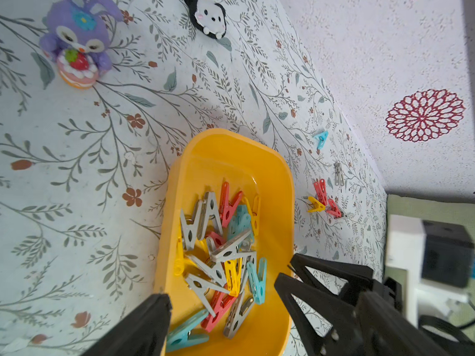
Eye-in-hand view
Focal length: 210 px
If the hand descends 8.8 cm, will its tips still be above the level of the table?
Yes
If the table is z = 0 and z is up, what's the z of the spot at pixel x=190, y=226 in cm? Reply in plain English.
Relative to the table, the height of the spot at pixel x=190, y=226 is 1.6 cm.
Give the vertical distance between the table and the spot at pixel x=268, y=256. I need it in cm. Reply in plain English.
Relative to the table, the height of the spot at pixel x=268, y=256 is 2.8 cm.
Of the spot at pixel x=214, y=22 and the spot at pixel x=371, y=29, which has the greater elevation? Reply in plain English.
Of the spot at pixel x=214, y=22 and the spot at pixel x=371, y=29, the spot at pixel x=371, y=29 is higher.
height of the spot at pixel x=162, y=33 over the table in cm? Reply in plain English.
Relative to the table, the height of the spot at pixel x=162, y=33 is 0.0 cm.
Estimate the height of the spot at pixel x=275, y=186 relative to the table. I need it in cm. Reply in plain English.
Measured up from the table, the spot at pixel x=275, y=186 is at 3.9 cm.
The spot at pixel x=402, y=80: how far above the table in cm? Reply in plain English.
The spot at pixel x=402, y=80 is 14.8 cm above the table.
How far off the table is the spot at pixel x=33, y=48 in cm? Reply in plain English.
Relative to the table, the height of the spot at pixel x=33, y=48 is 0.0 cm.
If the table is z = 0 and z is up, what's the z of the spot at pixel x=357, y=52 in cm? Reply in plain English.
Relative to the table, the height of the spot at pixel x=357, y=52 is 8.3 cm.
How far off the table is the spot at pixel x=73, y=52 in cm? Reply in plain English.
Relative to the table, the height of the spot at pixel x=73, y=52 is 3.0 cm.
